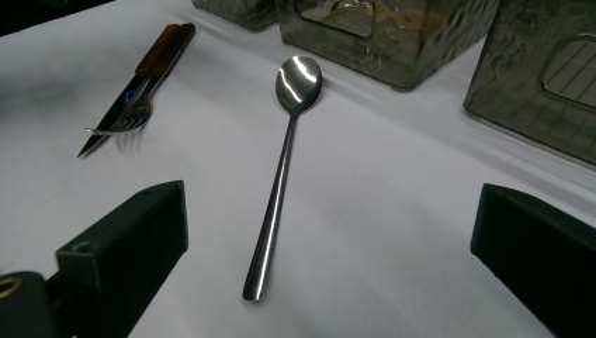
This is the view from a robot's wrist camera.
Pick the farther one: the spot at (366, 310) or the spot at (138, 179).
the spot at (138, 179)

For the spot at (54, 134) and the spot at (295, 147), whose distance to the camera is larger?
the spot at (54, 134)

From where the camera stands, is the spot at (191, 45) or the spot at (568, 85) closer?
the spot at (568, 85)

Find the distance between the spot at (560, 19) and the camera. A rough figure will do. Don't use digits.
fourteen centimetres

